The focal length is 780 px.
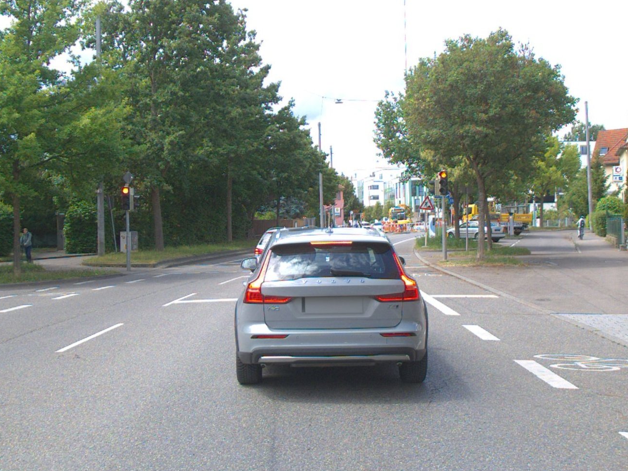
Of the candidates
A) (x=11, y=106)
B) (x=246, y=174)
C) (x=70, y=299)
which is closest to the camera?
(x=70, y=299)

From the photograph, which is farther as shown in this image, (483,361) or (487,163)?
(487,163)

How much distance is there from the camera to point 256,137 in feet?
161

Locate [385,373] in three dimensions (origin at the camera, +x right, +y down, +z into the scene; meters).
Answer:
(0.72, 1.34, 7.99)

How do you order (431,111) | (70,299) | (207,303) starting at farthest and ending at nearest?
(431,111), (70,299), (207,303)

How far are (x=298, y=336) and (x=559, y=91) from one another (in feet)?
65.3

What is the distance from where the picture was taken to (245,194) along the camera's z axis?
55.6 meters

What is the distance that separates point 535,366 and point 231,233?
141ft

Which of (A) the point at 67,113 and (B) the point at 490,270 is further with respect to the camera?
(A) the point at 67,113

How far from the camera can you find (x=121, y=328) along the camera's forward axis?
1263cm

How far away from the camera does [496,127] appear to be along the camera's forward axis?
24.2 m

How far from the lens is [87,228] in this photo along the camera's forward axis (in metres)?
44.5

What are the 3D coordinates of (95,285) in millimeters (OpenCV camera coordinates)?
(-6813, 1489, 24149)

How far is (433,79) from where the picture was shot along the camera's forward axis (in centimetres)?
2474

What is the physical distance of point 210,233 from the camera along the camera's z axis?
57.0 metres

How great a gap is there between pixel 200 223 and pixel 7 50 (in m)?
32.1

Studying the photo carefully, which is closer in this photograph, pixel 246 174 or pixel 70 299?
pixel 70 299

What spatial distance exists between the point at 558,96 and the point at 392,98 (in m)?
18.4

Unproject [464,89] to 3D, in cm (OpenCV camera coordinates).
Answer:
(477, -441, 2484)

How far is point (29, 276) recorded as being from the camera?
26057mm

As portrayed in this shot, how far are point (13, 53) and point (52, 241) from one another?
107ft

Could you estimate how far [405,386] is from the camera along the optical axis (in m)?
7.41

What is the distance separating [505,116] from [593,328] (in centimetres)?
1335
